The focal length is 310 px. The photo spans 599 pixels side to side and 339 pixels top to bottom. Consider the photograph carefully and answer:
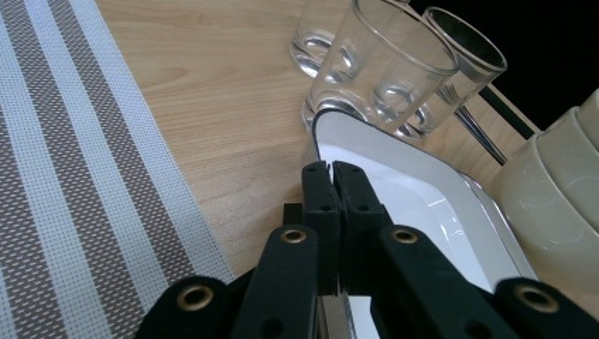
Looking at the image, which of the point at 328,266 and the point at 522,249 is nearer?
the point at 328,266

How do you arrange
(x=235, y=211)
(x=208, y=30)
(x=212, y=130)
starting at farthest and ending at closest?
1. (x=208, y=30)
2. (x=212, y=130)
3. (x=235, y=211)

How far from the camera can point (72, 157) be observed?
0.454ft

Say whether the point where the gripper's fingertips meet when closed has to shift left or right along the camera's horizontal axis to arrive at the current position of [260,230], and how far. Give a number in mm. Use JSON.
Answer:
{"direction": "left", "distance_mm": 30}

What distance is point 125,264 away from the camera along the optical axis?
0.122 meters

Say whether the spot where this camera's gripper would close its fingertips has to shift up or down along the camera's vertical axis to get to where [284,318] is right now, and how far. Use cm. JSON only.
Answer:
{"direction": "down", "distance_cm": 1.7}

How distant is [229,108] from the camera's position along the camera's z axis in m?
0.199

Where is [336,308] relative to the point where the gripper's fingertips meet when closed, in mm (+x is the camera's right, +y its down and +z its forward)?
(0, 30, -30)

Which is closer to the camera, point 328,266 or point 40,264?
point 328,266

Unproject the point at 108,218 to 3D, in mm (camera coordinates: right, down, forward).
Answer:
(-82, 20, 130)

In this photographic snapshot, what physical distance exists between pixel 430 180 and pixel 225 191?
14.1cm

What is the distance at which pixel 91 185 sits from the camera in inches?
5.30

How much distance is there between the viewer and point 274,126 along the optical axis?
207 mm

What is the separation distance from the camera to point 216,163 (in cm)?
17.0

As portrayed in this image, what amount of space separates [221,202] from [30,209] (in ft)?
0.248

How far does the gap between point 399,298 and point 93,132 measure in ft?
0.514

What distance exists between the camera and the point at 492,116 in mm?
384

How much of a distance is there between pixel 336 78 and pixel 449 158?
0.156 m

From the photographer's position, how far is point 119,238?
0.417 feet

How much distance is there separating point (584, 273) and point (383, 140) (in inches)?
5.64

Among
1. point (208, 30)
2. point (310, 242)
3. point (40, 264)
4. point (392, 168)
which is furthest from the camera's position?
point (208, 30)

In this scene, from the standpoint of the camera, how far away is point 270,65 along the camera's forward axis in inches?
9.67

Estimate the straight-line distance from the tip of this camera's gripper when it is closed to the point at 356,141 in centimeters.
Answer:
7.8

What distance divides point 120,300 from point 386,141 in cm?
15.6

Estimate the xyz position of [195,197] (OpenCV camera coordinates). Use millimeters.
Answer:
(-52, 13, 153)

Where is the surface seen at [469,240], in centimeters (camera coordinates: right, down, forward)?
(11.4, 4.7, 20.4)

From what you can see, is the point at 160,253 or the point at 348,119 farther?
the point at 348,119
